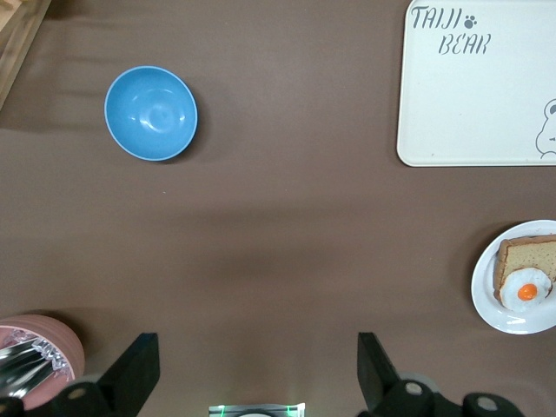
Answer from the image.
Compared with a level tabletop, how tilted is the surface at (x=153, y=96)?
21°

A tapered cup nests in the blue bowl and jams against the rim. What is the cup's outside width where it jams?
12.3 cm

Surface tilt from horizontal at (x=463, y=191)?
0°

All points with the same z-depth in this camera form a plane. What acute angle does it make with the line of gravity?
77°

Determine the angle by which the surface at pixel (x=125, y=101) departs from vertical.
42°

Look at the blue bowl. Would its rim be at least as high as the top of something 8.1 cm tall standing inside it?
nope

